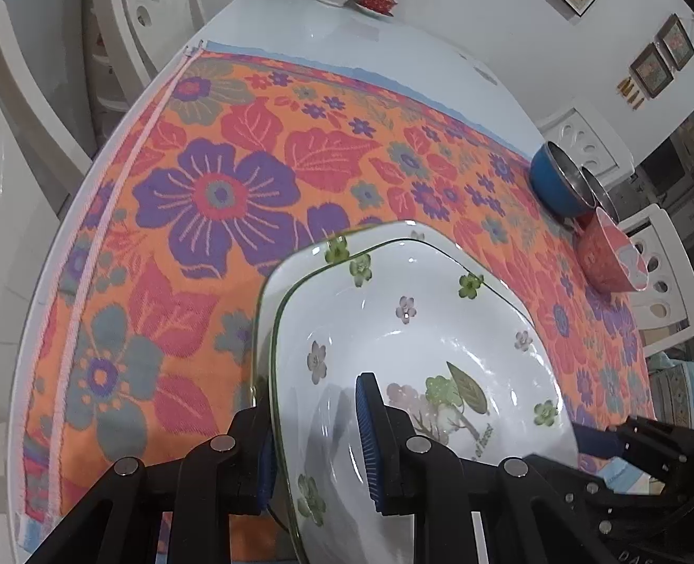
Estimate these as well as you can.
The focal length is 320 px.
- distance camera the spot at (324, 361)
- Depth: 13.1 centimetres.
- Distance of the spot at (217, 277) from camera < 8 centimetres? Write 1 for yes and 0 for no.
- 0
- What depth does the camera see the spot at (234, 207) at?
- The spot at (234, 207) sits about 19.6 centimetres away.
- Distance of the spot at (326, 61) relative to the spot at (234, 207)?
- The distance is about 31.2 centimetres.
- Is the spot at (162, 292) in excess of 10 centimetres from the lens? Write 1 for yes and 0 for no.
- 1
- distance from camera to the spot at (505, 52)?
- It's 79.3 centimetres away.
